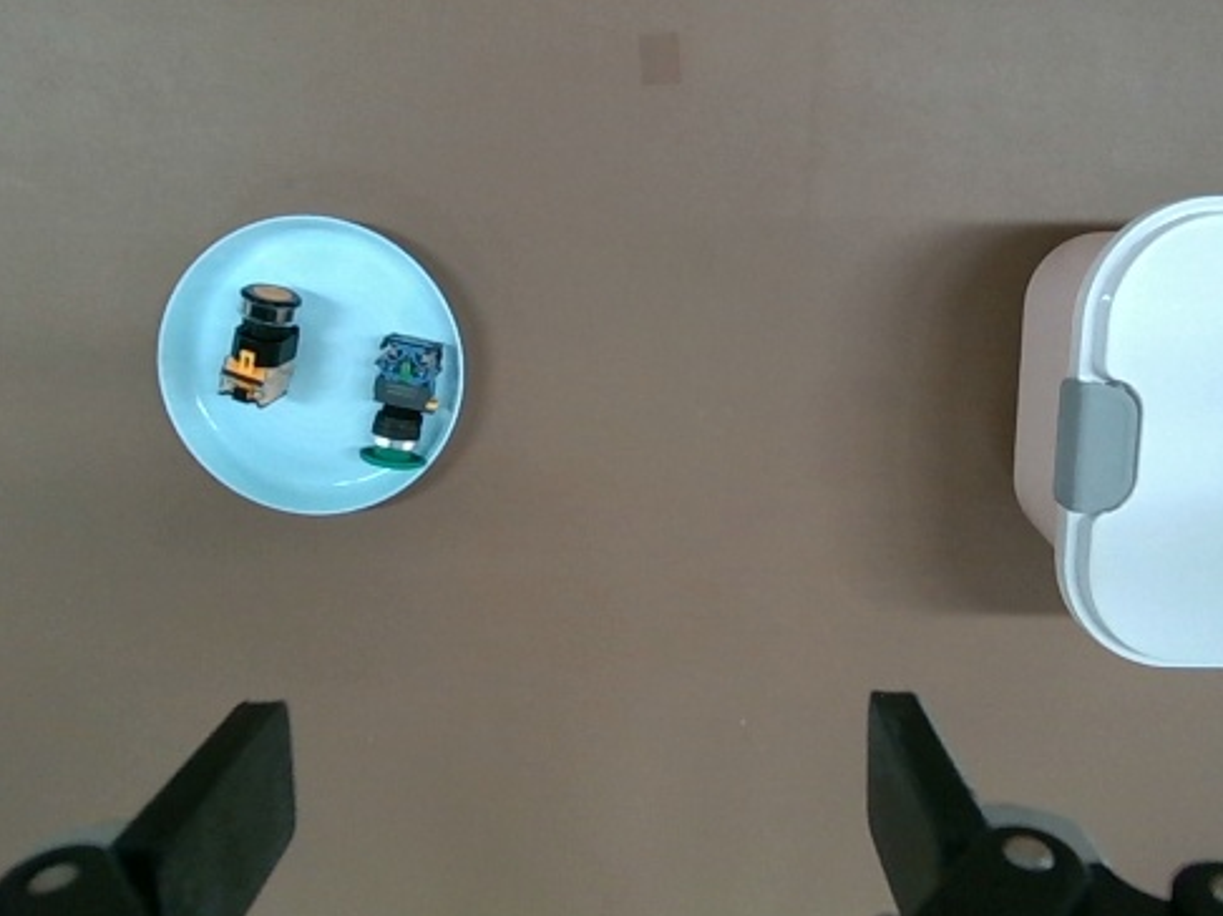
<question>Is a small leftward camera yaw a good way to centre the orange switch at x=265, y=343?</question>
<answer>yes</answer>
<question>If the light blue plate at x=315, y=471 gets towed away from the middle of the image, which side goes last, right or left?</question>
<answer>right</answer>
